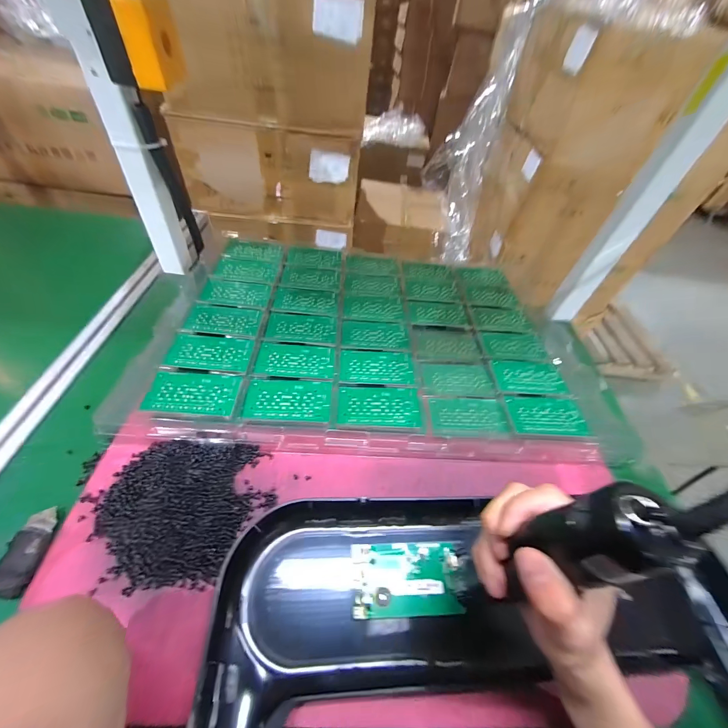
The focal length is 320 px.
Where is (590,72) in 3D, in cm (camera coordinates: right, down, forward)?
(58.0, -74.4, 82.1)

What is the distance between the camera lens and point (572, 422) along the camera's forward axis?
1.433 feet

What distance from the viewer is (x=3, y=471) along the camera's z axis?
354 mm

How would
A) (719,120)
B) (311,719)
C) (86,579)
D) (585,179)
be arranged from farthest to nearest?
(585,179)
(719,120)
(86,579)
(311,719)

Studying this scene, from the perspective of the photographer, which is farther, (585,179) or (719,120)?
(585,179)

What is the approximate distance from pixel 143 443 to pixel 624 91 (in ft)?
4.234

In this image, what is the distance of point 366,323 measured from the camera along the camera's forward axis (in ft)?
1.747

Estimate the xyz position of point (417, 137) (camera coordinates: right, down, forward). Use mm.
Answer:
(320, -1348, 1917)

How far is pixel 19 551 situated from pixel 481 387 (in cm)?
53.8

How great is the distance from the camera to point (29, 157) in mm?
881

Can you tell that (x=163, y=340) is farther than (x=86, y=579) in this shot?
Yes

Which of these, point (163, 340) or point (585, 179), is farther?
point (585, 179)

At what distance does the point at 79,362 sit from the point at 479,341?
1.975 ft

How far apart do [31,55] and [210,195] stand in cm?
77.6

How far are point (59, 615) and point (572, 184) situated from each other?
1.333 metres

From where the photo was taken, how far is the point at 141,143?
1.469ft

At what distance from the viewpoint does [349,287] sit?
1.955ft

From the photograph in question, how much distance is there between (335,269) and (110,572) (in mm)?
533

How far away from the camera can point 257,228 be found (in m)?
1.095

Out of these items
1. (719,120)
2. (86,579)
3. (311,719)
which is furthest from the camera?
(719,120)

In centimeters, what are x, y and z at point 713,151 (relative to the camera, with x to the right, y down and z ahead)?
(105.4, -63.9, 96.9)

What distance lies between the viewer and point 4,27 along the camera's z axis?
38.26 inches

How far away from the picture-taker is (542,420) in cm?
43.3
